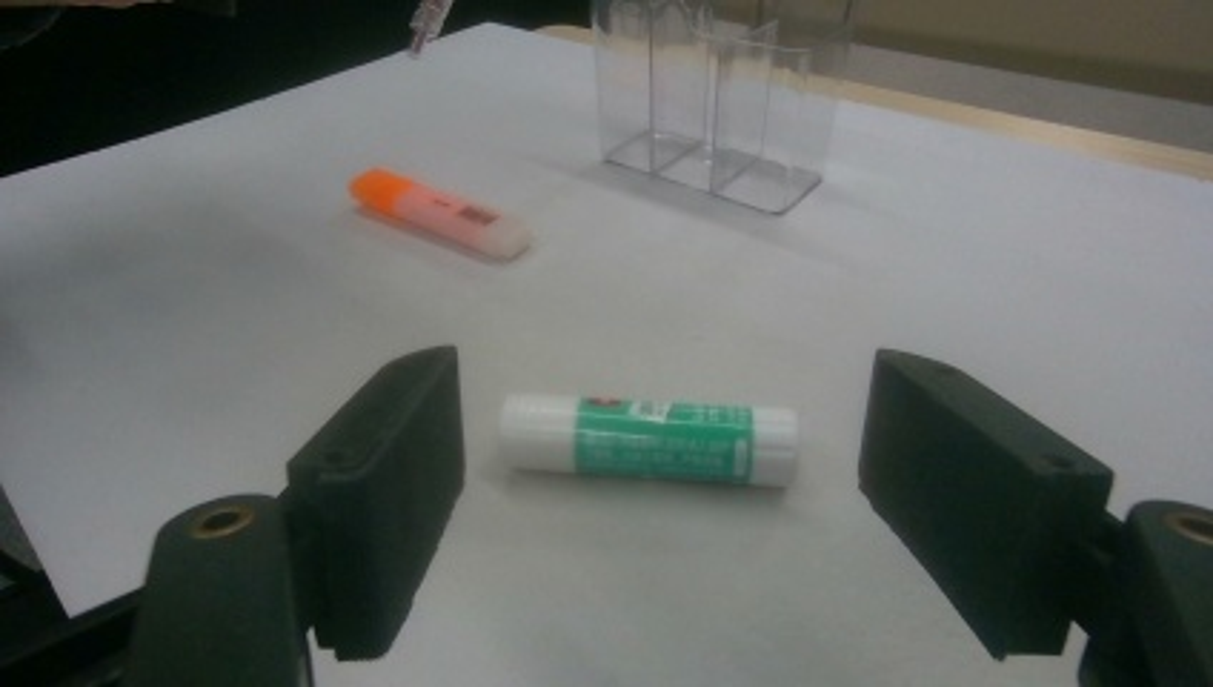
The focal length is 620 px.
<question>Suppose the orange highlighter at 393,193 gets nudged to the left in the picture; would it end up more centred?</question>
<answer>no</answer>
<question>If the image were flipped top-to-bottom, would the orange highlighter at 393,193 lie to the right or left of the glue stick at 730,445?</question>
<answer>left</answer>
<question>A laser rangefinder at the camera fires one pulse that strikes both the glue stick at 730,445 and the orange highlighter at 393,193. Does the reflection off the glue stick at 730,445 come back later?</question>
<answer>no</answer>
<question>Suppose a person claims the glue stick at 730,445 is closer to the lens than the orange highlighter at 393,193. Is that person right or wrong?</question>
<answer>right</answer>
